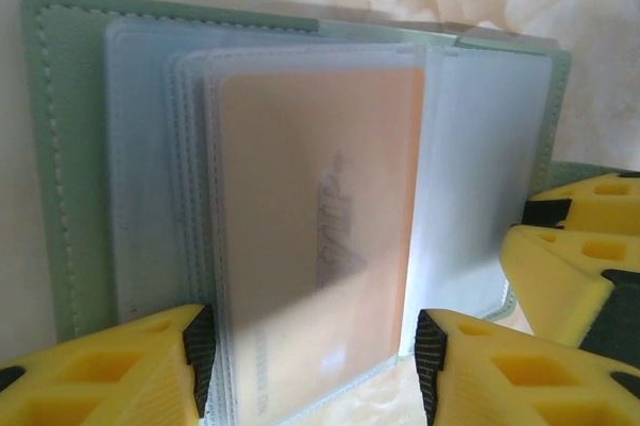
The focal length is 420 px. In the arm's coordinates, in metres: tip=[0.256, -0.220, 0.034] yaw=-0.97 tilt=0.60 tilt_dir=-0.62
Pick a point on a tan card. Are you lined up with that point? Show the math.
Tan card: pixel (320, 215)
Going straight down, the gripper lands at: (297, 309)
Error right in the image ≈ 0.006 m
Error up in the image ≈ 0.023 m
Image right, in the arm's axes = (cos(yaw), sin(yaw)) = (cos(-0.97), sin(-0.97)) = (0.565, -0.825)
Image up, in the arm's axes = (-sin(yaw), cos(yaw)) = (0.825, 0.565)
Move = error right · image right + error up · image up = 0.006 · (0.565, -0.825) + 0.023 · (0.825, 0.565) = (0.022, 0.008) m
Target = tip + move = (0.256, -0.220) + (0.022, 0.008) = (0.278, -0.212) m
Length of the move = √(0.022² + 0.008²) = 0.023 m
Lined up (within 0.02 m)? 0.023 ≥ 0.02, so no
